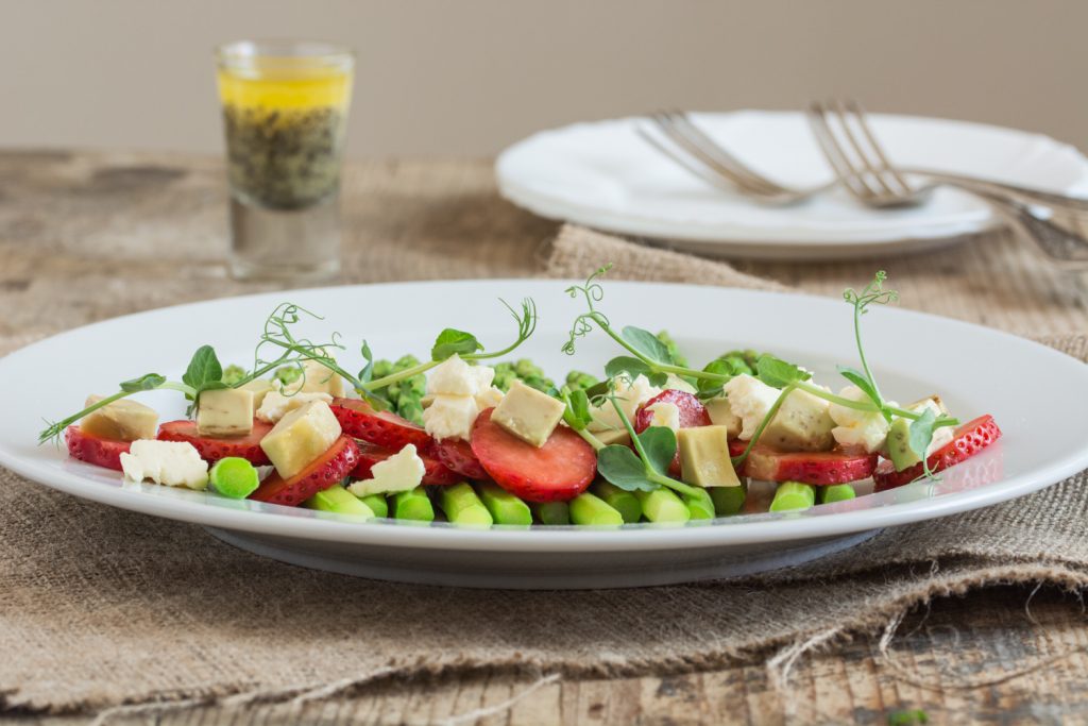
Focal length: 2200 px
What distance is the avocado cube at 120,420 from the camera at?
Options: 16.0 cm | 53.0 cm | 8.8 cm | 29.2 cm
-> 53.0 cm
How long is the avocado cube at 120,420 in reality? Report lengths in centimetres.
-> 1.8 cm
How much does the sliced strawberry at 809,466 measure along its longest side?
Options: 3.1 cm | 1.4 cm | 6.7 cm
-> 3.1 cm
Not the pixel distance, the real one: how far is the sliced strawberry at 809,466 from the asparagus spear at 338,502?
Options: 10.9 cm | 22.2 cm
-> 10.9 cm
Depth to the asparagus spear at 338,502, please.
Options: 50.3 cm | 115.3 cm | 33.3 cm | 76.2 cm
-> 50.3 cm
